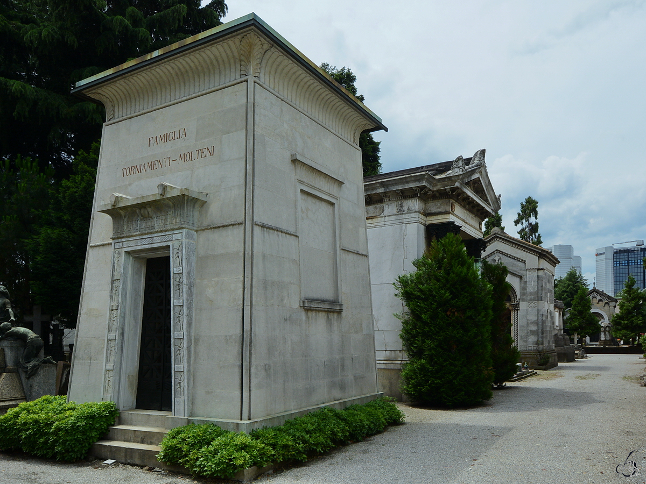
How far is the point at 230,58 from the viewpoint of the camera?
8.87m

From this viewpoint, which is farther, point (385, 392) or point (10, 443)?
point (385, 392)

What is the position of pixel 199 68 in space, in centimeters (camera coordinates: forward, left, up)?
(924, 223, 314)

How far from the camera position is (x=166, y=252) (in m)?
8.85

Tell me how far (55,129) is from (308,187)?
636 inches

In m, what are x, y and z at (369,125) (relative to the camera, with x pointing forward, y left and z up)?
(12.43, -1.13, 2.84)

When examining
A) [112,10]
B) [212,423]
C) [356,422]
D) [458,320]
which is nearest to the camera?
[212,423]

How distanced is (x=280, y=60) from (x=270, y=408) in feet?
19.6

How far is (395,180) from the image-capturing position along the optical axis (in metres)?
15.8

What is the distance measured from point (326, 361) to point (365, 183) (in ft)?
27.4

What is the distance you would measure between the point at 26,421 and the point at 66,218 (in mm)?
10130

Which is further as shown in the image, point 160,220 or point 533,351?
point 533,351

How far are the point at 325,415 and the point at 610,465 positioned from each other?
166 inches

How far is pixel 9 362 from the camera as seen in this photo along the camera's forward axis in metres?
11.8

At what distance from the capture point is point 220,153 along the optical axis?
28.6ft

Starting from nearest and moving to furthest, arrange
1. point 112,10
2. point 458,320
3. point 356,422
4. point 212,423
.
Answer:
point 212,423, point 356,422, point 458,320, point 112,10

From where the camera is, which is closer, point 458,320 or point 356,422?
point 356,422

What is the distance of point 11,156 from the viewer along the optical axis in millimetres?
23422

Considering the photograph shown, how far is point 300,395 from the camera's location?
871 cm

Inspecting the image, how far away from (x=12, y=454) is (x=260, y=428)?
442 cm

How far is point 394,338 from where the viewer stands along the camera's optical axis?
15.3 metres

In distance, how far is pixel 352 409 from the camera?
9.57 metres

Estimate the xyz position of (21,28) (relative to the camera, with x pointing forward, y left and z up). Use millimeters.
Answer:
(21562, 12685, 9012)
